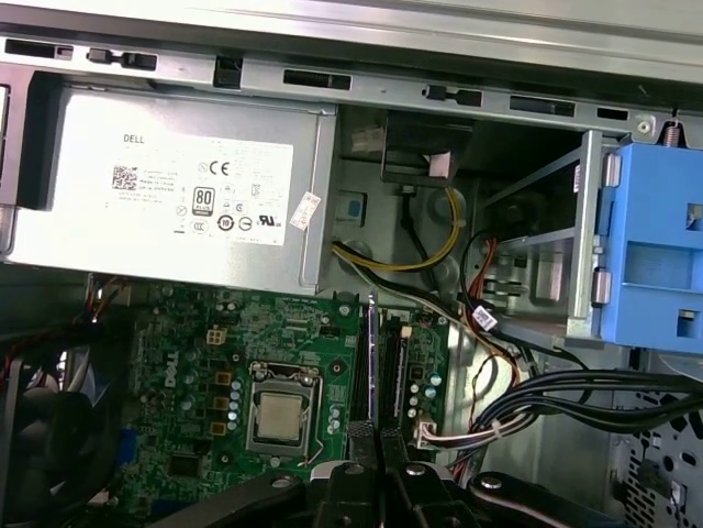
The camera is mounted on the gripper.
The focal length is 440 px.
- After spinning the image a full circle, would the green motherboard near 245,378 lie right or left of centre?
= left
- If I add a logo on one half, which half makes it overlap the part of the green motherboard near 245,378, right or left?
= left
